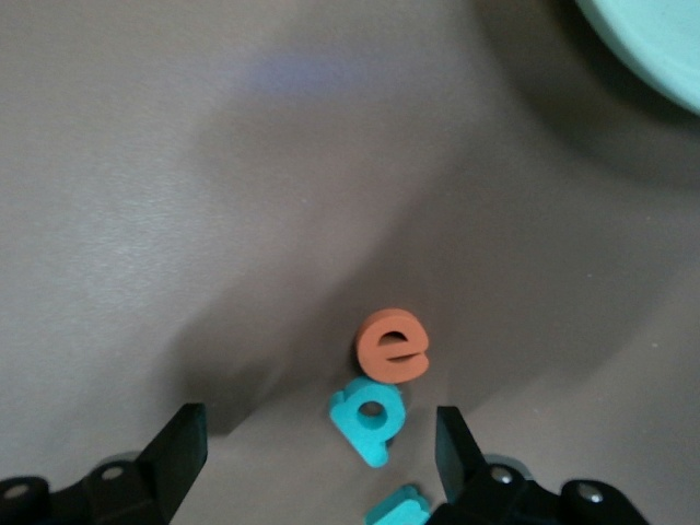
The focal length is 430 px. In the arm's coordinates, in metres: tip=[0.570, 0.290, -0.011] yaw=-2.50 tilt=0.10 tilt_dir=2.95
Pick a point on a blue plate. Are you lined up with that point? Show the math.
Blue plate: pixel (652, 35)
Spot straight below the gripper: (324, 418)
Offset right in the image ~ 0.105 m
Offset up in the image ~ 0.134 m
Image right, in the arm's axes = (cos(yaw), sin(yaw)) = (cos(-2.50), sin(-2.50)) = (-0.801, -0.598)
Image up, in the arm's axes = (-sin(yaw), cos(yaw)) = (0.598, -0.801)
Move = offset right * image right + offset up * image up = 0.105 * (-0.801, -0.598) + 0.134 * (0.598, -0.801) = (-0.004, -0.170) m
Target = tip + move = (0.570, 0.290) + (-0.004, -0.170) = (0.566, 0.120) m
Distance to move = sqrt((-0.004)**2 + (-0.170)**2) = 0.170 m
Lined up (within 0.02 m)? 0.170 >= 0.02, so no
